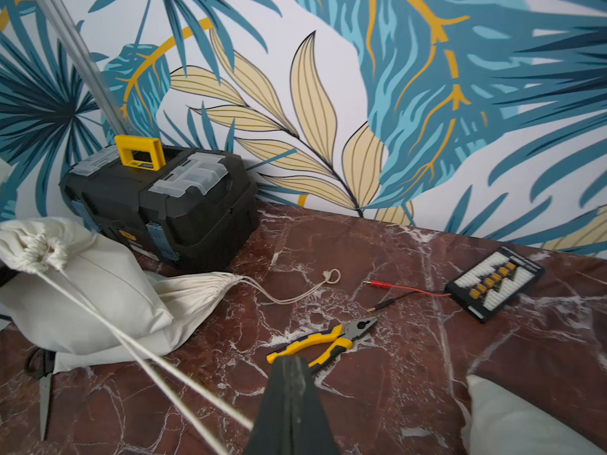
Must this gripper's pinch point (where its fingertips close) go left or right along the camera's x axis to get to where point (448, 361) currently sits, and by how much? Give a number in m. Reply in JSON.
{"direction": "right", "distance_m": 0.206}

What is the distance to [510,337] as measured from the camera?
15.17 inches

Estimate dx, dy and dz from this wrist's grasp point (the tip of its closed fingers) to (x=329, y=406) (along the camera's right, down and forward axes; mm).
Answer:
(39, 173, 250)

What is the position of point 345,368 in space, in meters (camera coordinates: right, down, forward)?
(0.059, 0.190, 0.377)

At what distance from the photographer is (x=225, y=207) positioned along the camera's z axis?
0.476 metres

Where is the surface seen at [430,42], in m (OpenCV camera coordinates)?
(0.181, -0.249, 0.376)

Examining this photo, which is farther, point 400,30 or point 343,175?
point 343,175

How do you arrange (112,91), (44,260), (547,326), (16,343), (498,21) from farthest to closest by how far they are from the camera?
(112,91) > (16,343) > (547,326) > (498,21) > (44,260)

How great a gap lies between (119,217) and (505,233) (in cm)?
75.2

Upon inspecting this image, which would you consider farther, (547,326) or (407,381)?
(547,326)

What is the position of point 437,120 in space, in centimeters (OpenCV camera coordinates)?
(22.0, -16.6, 43.5)

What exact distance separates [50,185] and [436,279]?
2.830 ft

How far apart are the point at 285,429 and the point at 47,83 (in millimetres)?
826

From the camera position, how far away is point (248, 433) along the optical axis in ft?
1.093

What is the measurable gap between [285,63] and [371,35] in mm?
150

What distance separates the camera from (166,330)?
362mm

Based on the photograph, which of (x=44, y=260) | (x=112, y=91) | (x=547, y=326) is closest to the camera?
(x=44, y=260)

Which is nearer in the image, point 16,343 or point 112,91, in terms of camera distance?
point 16,343

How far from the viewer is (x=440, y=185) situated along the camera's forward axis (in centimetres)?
50.1

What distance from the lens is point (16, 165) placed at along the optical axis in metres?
0.512

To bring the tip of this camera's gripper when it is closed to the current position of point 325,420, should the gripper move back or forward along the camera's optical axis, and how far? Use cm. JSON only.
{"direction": "back", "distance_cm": 3.0}

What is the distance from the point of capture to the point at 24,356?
0.438 meters

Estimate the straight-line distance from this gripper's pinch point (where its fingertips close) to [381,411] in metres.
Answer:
0.315

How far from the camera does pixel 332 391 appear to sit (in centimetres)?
35.8

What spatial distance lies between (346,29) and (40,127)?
26.78 inches

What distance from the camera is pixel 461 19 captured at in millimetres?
352

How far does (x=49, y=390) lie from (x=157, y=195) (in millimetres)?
337
